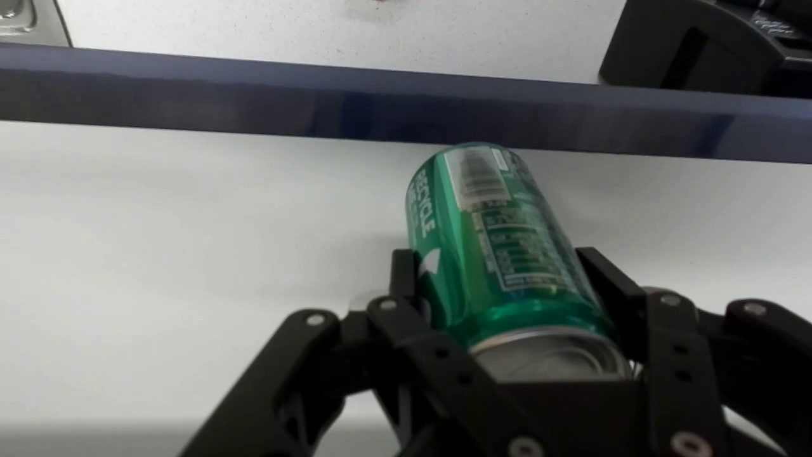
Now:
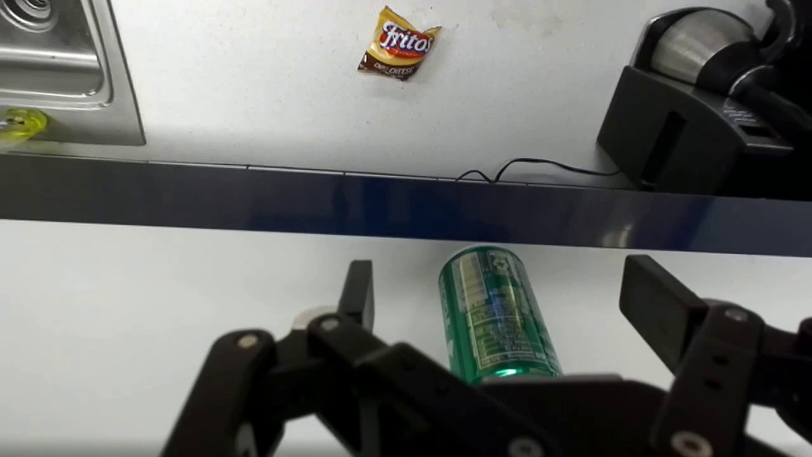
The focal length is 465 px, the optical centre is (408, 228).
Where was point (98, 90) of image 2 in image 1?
[17, 11]
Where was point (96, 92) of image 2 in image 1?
[15, 13]
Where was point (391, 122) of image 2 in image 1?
[365, 50]
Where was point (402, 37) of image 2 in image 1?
out of view
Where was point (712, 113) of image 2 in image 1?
[741, 24]
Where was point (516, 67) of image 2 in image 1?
out of view
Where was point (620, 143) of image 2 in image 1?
[627, 73]
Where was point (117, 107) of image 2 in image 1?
[41, 29]
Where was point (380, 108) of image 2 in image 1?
[352, 34]
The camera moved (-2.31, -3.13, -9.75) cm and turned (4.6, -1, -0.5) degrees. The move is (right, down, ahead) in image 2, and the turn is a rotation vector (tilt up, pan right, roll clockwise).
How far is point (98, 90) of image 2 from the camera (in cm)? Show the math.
Match in image 1: (17, 11)
Lens distortion: small
Without the rotation = (17, 11) rotated by (-4.6, 1, 0.5) degrees = (45, 54)
Disparity in x = 45 − 98 = -53 px
Pixels from centre = 45 − 408 = -363 px
Depth = (focal length × move right − pixels from centre × move ahead) ÷ disparity = (465 × (-2.31) − (-363) × (-9.75)) ÷ (-53) = (-1074.15 − 3539.25) ÷ (-53) = -4613.4 ÷ (-53) = 87.0 cm
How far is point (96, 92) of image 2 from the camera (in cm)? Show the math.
Match in image 1: (15, 13)
Lens distortion: small
Without the rotation = (15, 13) rotated by (-4.6, 1, 0.5) degrees = (43, 56)
Disparity in x = 43 − 96 = -53 px
Pixels from centre = 43 − 408 = -365 px
Depth = (focal length × move right − pixels from centre × move ahead) ÷ disparity = (465 × (-2.31) − (-365) × (-9.75)) ÷ (-53) = (-1074.15 − 3558.75) ÷ (-53) = -4632.9 ÷ (-53) = 87.4 cm
